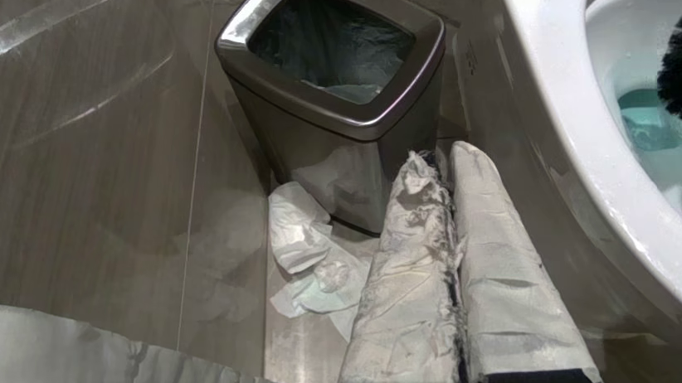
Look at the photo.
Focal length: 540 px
[request] Say the depth of the spot at pixel <90, 62>.
[a] 159.9 centimetres
[b] 64.4 centimetres
[c] 101.5 centimetres
[d] 40.9 centimetres
[reply] [d] 40.9 centimetres
[request] Say the depth of the spot at pixel <23, 25>.
[a] 34.4 centimetres
[b] 16.8 centimetres
[reply] [a] 34.4 centimetres
[request] Say the depth of the spot at pixel <190, 250>.
[a] 56.0 centimetres
[b] 29.5 centimetres
[c] 8.2 centimetres
[d] 15.5 centimetres
[reply] [a] 56.0 centimetres
[request] Say the depth of the spot at pixel <137, 206>.
[a] 22.6 centimetres
[b] 45.9 centimetres
[c] 32.2 centimetres
[reply] [b] 45.9 centimetres
